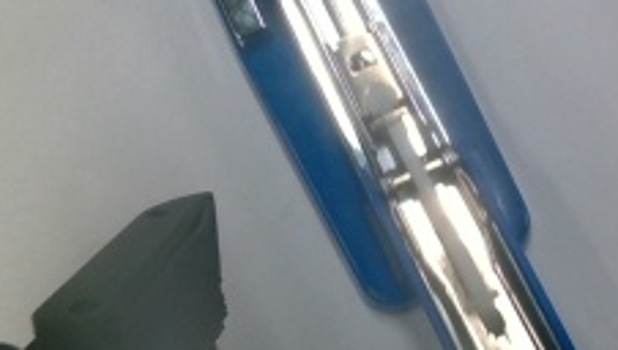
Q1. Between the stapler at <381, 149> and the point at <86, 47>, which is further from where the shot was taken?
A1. point at <86, 47>

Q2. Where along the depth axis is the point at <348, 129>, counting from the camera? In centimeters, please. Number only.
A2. 14.5

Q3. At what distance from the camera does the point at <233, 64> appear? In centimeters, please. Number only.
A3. 18.5

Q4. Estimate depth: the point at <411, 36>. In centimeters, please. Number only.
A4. 16.2

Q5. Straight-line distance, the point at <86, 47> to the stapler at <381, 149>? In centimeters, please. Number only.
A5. 11.0

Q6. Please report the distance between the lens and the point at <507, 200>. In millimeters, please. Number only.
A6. 149

